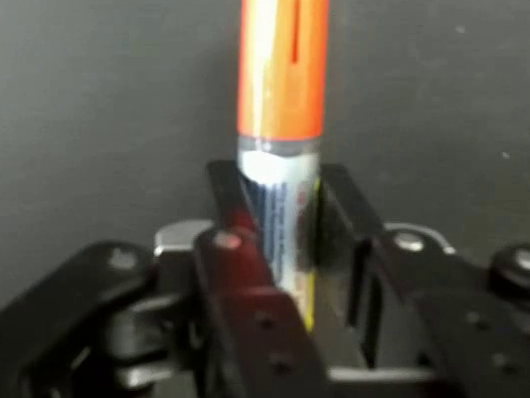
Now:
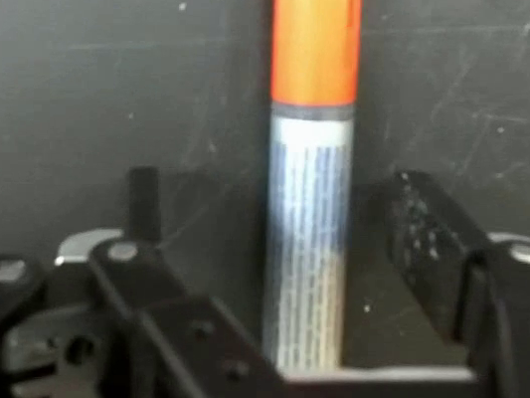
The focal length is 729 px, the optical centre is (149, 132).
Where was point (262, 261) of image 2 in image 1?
out of view
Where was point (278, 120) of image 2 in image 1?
moved
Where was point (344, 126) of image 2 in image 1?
moved
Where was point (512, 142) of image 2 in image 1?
out of view
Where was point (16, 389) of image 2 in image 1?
on the gripper
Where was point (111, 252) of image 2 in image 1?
on the gripper
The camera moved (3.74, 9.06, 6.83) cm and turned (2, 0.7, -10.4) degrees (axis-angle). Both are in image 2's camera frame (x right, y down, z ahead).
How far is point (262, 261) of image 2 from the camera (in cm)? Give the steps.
Same point in image 1: out of view, so can't triangulate
Depth by eye ≈ 18.2 cm
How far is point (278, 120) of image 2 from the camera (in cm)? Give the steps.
Same point in image 1: it moved, so can't triangulate
Depth by eye ≈ 16.6 cm
